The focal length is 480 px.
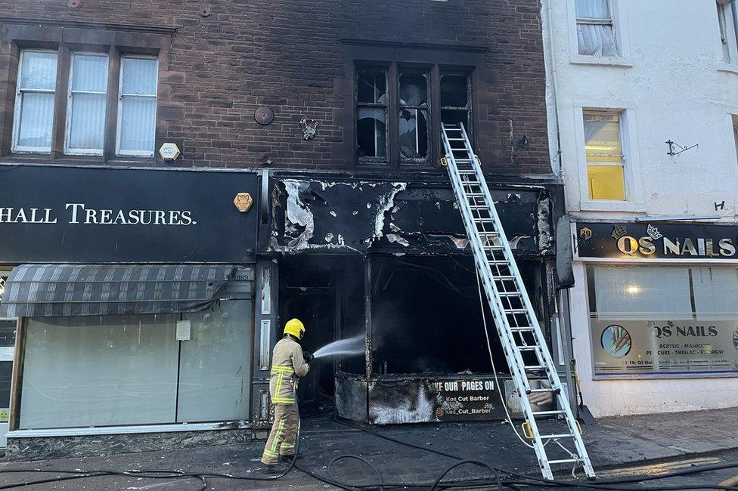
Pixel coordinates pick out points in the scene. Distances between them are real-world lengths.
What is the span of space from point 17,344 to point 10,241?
1.48 metres

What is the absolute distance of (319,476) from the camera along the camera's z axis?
5.41 meters

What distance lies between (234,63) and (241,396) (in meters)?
5.40

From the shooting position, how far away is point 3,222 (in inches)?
275

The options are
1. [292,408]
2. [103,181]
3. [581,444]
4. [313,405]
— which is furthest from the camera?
[313,405]

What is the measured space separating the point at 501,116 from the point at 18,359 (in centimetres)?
858

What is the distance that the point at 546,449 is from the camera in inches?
244

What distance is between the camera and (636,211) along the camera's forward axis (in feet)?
28.6

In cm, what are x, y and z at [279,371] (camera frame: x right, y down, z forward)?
(-114, 161, 615)

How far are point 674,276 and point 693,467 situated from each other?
4.20 m

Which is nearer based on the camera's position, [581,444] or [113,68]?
[581,444]

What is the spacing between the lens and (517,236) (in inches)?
318

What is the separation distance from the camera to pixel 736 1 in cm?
1012

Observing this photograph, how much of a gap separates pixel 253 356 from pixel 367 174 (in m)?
3.47

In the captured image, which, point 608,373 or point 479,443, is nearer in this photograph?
point 479,443

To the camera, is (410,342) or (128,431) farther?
(410,342)

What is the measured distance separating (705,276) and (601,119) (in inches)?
139

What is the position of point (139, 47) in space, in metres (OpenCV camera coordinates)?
(-3.75, -3.25, 7.88)

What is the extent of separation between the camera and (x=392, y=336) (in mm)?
9352

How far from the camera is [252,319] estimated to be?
755cm

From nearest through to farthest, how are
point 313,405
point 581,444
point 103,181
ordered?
point 581,444
point 103,181
point 313,405

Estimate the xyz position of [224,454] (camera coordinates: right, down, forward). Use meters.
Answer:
(-1.98, 2.85, 6.57)

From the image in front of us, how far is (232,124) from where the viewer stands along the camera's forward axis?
7.93 meters
